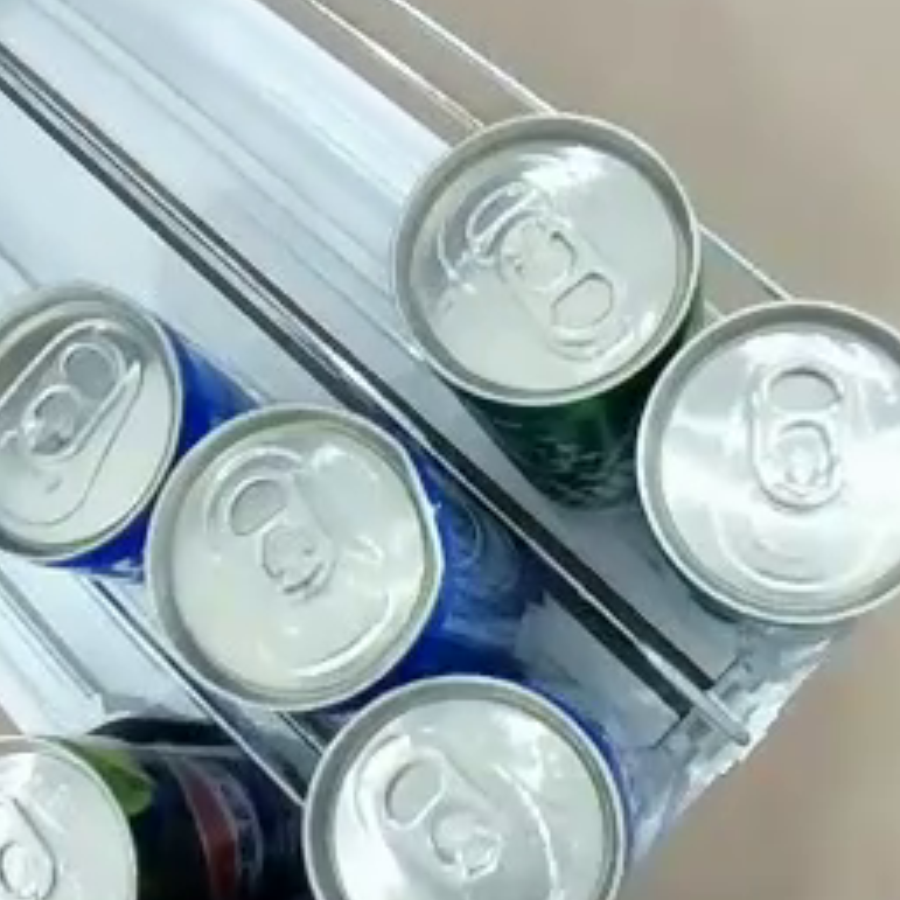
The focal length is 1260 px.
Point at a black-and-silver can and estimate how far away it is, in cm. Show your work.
Position in the image: (803, 428)
Opposite edges: (801, 302), (801, 625)
Size in pixels = 625 − 302 = 323 px
Real size ≈ 5.2 cm
Distance from the camera = focal length × real size / size in pixels = 1260 × 5.2 / 323 = 20.3 cm
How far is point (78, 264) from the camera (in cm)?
37.4
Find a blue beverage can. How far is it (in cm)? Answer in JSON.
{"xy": [71, 407], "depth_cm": 22.1}
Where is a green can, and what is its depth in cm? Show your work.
Position in the image: (548, 236)
Opposite edges: (397, 248), (679, 346)
Size in pixels = √((679 − 397)² + (346 − 248)²) = 299 px
Real size ≈ 5.1 cm
Distance from the camera = focal length × real size / size in pixels = 1260 × 5.1 / 299 = 21.5 cm
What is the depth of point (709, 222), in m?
0.34
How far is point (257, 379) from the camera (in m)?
0.36
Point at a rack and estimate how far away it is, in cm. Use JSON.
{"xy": [134, 110], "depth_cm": 37.6}
